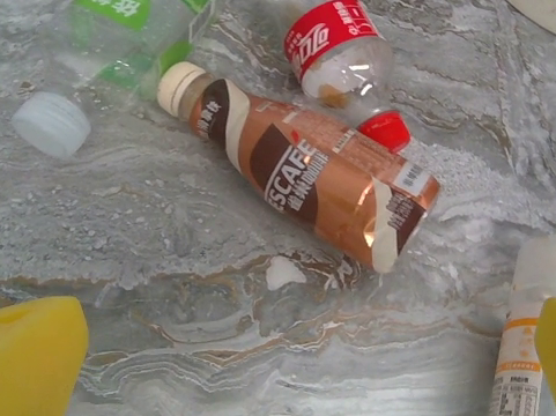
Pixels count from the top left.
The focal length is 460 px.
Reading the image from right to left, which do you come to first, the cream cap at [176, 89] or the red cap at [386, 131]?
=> the red cap
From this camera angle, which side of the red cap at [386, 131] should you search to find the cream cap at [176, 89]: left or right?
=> left
